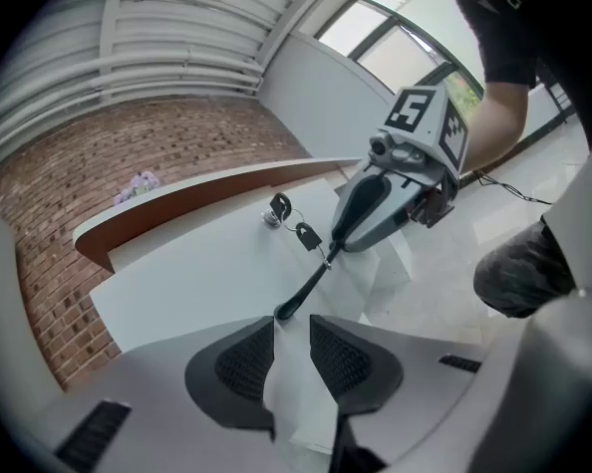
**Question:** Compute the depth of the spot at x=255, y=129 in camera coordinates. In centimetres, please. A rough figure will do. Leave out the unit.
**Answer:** 142

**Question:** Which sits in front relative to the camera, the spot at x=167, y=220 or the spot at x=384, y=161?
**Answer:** spot at x=384, y=161

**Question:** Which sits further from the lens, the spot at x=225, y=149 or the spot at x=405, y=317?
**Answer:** spot at x=225, y=149

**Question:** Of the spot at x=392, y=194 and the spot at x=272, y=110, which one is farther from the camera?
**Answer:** spot at x=272, y=110

